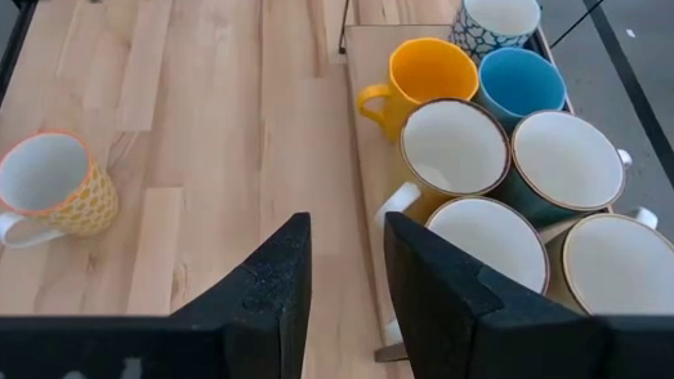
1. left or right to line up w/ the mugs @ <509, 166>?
right
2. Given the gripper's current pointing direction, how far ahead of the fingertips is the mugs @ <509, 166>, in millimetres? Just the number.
227
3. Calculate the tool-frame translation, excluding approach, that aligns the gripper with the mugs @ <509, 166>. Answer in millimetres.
152 to the right, then 75 down
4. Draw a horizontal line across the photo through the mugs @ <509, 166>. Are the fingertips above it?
no
